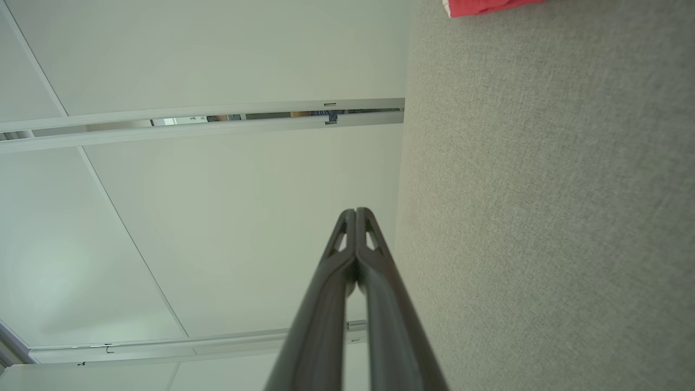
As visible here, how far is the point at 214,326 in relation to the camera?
1283mm

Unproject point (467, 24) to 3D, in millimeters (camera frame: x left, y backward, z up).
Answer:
(-104, -223, 146)

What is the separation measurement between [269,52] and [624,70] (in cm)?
75.9

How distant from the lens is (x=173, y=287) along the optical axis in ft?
3.710

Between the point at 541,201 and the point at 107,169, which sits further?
the point at 107,169

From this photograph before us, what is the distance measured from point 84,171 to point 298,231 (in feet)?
2.390

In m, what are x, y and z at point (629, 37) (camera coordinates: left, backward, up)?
(-0.124, -0.108, 0.069)

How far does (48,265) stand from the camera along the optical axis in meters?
0.998

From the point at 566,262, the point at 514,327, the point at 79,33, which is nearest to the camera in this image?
the point at 566,262

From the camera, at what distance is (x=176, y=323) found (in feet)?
4.078

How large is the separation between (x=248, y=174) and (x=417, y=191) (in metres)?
0.670

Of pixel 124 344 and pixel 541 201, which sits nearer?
pixel 541 201

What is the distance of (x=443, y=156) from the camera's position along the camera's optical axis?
0.284 metres

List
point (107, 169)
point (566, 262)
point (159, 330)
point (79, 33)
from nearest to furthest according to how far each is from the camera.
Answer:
point (566, 262) < point (79, 33) < point (107, 169) < point (159, 330)

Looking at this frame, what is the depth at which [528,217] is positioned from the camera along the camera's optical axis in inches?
6.93

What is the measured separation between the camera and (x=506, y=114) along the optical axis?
0.614 feet

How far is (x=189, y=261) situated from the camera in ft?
3.492

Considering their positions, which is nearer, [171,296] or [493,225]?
[493,225]

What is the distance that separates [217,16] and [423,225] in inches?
28.32

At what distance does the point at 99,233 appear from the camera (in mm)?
963

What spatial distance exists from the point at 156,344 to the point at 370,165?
4.577ft

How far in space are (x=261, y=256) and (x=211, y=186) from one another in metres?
0.344

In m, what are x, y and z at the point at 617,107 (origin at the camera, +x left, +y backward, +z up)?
(-0.125, -0.117, 0.041)
